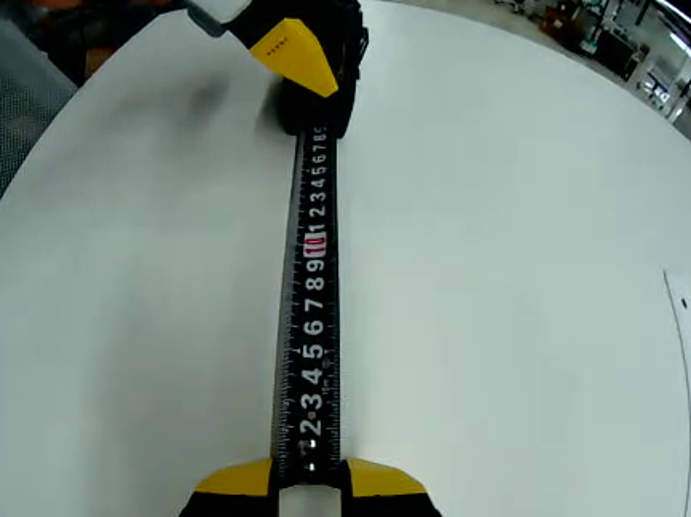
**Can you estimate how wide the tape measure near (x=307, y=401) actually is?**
2.3 centimetres

